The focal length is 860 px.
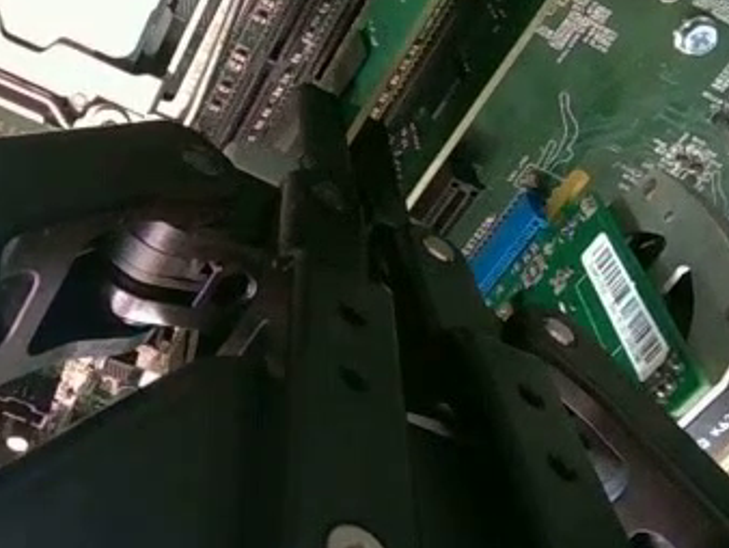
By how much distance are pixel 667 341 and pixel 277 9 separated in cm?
9.3

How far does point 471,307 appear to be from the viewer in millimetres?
122

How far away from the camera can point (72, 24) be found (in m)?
0.159

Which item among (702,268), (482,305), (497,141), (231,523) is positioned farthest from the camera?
(497,141)

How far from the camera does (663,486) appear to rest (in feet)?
0.361

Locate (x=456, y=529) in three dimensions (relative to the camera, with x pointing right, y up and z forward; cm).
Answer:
(0.8, -2.4, 8.6)

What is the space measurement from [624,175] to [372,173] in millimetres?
75

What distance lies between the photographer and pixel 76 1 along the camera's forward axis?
0.511 ft

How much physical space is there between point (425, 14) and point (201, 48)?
47 millimetres

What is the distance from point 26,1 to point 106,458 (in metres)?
0.115

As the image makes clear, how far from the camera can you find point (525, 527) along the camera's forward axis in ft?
0.269

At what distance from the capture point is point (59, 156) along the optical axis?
9.9 cm

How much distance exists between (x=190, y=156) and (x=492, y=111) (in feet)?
0.285

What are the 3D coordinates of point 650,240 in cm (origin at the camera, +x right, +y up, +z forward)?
(5.2, 0.7, 16.3)

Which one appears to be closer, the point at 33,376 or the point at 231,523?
the point at 231,523

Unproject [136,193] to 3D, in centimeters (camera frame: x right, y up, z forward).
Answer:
(-2.8, 1.0, 10.3)

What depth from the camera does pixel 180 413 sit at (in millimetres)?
82

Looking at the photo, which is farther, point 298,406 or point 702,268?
point 702,268

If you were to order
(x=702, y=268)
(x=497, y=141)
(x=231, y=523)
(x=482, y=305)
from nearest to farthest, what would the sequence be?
1. (x=231, y=523)
2. (x=482, y=305)
3. (x=702, y=268)
4. (x=497, y=141)

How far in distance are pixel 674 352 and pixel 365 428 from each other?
0.257ft

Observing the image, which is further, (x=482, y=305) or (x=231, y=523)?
(x=482, y=305)

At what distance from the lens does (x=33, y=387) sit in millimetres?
220

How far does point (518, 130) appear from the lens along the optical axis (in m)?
0.187
